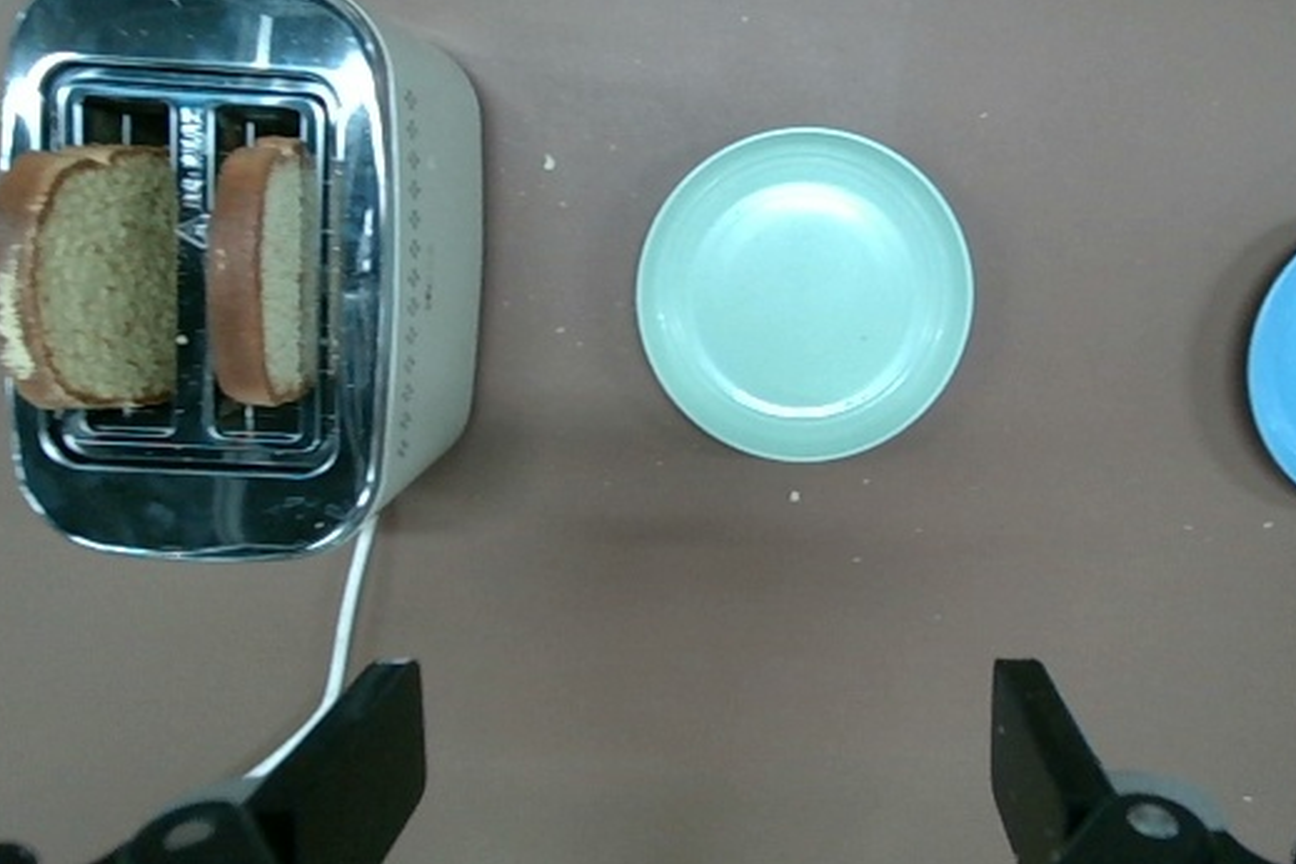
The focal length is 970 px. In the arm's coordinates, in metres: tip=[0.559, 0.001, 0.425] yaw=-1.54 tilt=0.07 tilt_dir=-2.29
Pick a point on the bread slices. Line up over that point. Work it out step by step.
Bread slices: pixel (88, 275)
Where the gripper would land: (721, 325)
Error right in the picture ~ -0.243 m
Error up in the picture ~ 0.056 m
Picture right, in the arm's axes = (cos(yaw), sin(yaw)) = (cos(-1.54), sin(-1.54)) = (0.031, -1.000)
Picture up, in the arm's axes = (-sin(yaw), cos(yaw)) = (1.000, 0.031)
Move = error right * picture right + error up * picture up = -0.243 * (0.031, -1.000) + 0.056 * (1.000, 0.031) = (0.048, 0.245) m
New position = tip + move = (0.559, 0.001) + (0.048, 0.245) = (0.607, 0.246) m
Distance to move = sqrt(0.048**2 + 0.245**2) = 0.250 m
Lined up before moving (within 0.02 m)? 0.250 >= 0.02, so no
